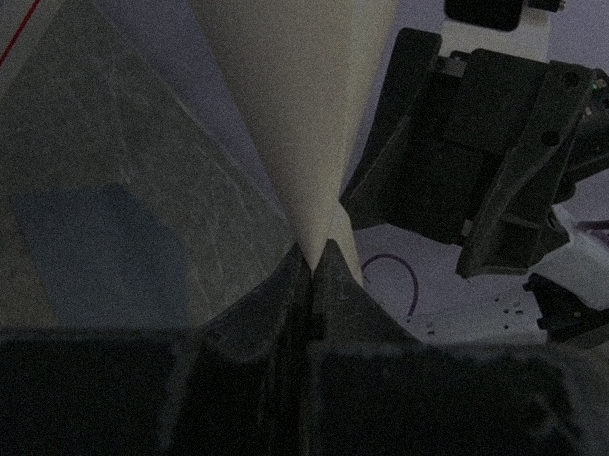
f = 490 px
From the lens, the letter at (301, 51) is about 11 centimetres away.
